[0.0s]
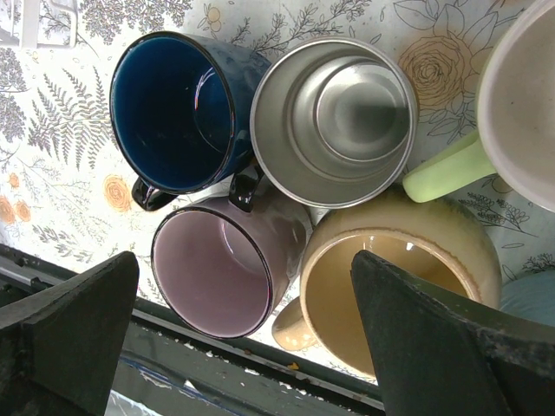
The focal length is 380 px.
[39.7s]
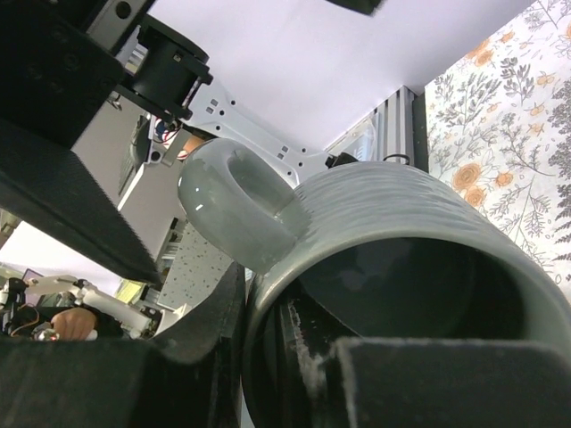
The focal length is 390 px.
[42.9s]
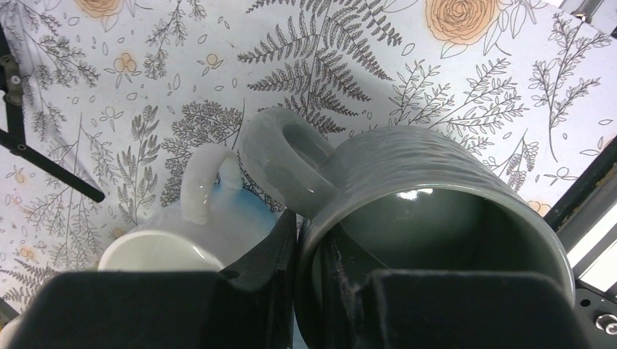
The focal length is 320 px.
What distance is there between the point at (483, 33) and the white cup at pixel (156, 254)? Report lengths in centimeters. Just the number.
22
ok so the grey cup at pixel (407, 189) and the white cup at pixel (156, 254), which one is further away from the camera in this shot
white cup
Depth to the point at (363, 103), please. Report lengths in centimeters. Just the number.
21
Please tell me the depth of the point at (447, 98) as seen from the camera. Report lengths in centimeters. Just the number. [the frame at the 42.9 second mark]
20
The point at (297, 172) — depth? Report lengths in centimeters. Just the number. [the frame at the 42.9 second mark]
11
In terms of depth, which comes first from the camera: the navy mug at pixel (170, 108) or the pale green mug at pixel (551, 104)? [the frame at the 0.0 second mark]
pale green mug
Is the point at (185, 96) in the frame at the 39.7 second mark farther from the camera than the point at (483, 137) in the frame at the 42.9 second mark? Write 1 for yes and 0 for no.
1
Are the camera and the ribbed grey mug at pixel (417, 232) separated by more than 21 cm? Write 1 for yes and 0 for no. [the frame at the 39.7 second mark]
0
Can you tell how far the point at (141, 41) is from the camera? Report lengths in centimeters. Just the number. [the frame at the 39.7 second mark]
41
